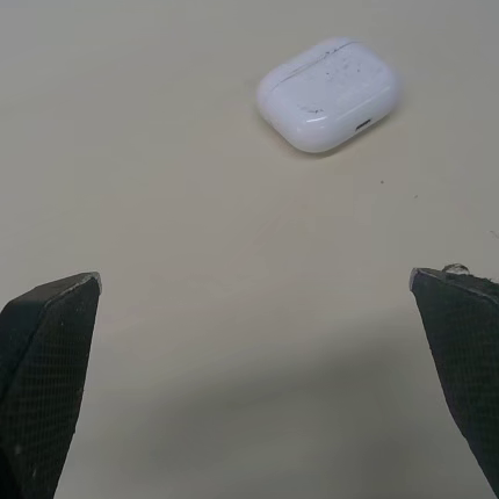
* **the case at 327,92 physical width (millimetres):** 46
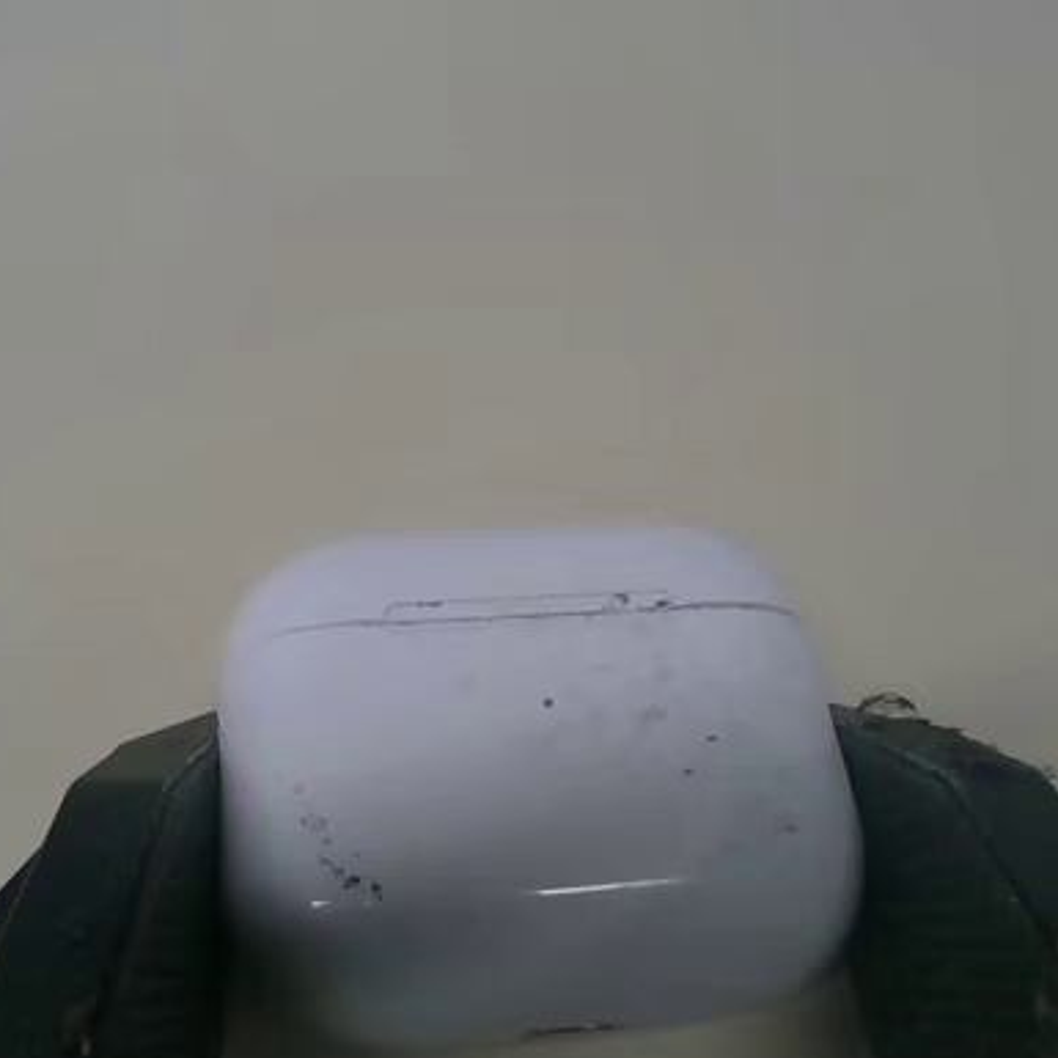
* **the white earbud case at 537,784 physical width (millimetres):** 47
